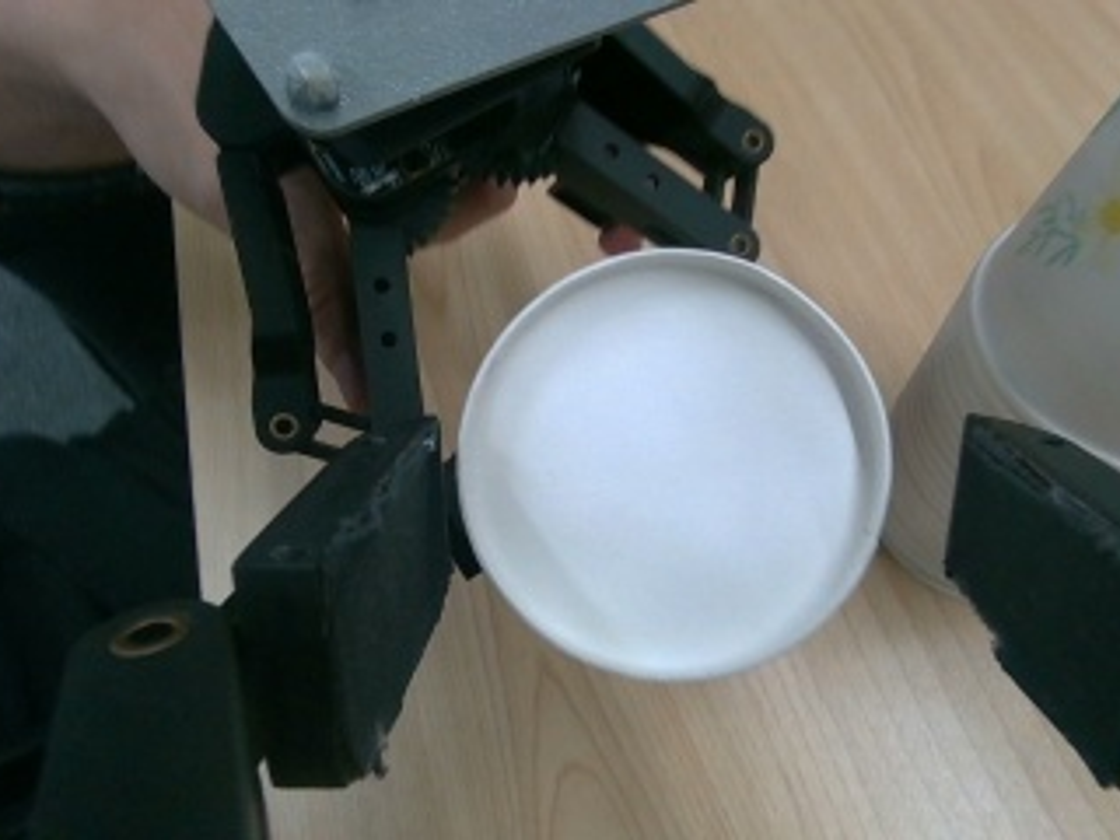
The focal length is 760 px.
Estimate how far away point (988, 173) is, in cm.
31.5
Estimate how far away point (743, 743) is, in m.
0.220
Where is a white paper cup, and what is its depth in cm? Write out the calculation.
Location: (677, 439)
Edge pixels: (524, 615), (823, 315)
Apparent size = √((823 - 524)² + (615 - 315)²) = 424 px
Real size ≈ 6.2 cm
Depth = focal length · real size / apparent size = 760 · 6.2 / 424 = 11.1 cm
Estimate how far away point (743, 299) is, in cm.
10.6
